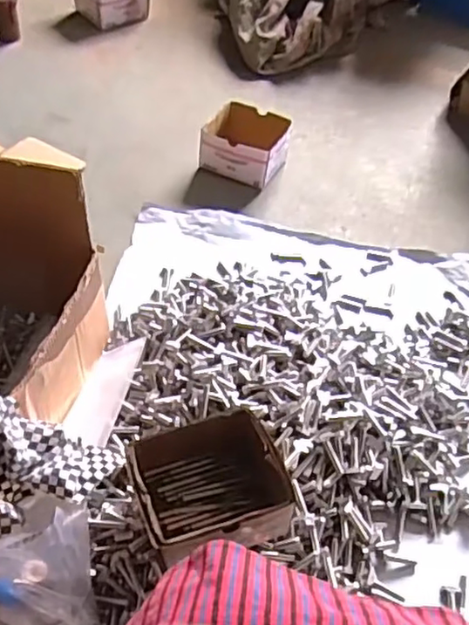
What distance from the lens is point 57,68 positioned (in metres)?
1.586

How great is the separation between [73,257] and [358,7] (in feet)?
4.595

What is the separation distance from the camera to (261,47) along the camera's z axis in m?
1.623

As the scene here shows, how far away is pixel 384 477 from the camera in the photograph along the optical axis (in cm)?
81.7

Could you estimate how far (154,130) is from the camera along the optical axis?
143.0 cm

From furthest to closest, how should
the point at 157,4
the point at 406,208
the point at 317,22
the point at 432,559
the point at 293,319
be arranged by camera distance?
the point at 157,4, the point at 317,22, the point at 406,208, the point at 293,319, the point at 432,559

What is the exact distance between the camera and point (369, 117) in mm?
1550

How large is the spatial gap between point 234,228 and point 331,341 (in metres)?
0.337

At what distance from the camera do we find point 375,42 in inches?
70.80

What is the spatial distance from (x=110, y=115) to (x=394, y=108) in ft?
2.272

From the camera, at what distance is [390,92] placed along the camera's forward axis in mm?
1657

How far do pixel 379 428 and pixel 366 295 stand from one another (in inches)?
13.48

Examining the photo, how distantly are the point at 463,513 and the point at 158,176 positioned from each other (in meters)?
0.872

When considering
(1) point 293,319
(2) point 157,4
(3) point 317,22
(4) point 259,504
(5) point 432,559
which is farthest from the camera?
(2) point 157,4

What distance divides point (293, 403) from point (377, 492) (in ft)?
0.552

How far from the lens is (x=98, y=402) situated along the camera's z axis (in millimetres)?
816

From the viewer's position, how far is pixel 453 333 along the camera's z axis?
105.5cm

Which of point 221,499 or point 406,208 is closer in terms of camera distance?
point 221,499

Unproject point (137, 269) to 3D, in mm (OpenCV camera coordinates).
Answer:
(-171, -73, 1095)

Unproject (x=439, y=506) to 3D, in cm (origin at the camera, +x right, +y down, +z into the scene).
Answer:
(27.8, 26.3, 81.6)

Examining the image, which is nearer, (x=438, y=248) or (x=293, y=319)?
(x=293, y=319)

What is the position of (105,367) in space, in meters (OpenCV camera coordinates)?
(-0.186, 0.081, 0.874)

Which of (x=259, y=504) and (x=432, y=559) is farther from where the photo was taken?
(x=432, y=559)
